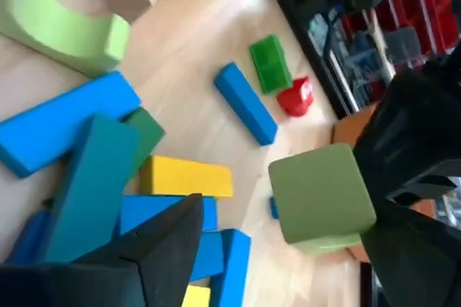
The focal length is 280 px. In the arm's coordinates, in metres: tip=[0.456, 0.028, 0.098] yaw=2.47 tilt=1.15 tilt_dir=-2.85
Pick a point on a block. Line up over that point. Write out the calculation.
Block: at (323, 200)
Going straight down, the gripper lands at: (130, 234)
Offset right in the picture ≈ -0.009 m, after correcting for the viewing angle (in raw pixels, the point is right of the landing spot)
Offset up in the picture ≈ -0.007 m, after correcting for the viewing angle (in raw pixels, the point is above the landing spot)
Picture right, in the arm's axes = (cos(yaw), sin(yaw)) = (cos(2.47), sin(2.47)) = (-0.783, 0.622)
Picture up, in the arm's axes = (-sin(yaw), cos(yaw)) = (-0.622, -0.783)
Move = offset right · picture right + offset up · picture up = -0.009 · (-0.783, 0.622) + (-0.007) · (-0.622, -0.783) = (0.011, 0.000) m
New position = tip + move = (0.456, 0.028) + (0.011, 0.000) = (0.467, 0.028) m
Length of the move = √(0.011² + 0.000²) = 0.011 m
Lined up before the move (within 0.02 m)? 0.011 < 0.02, so yes
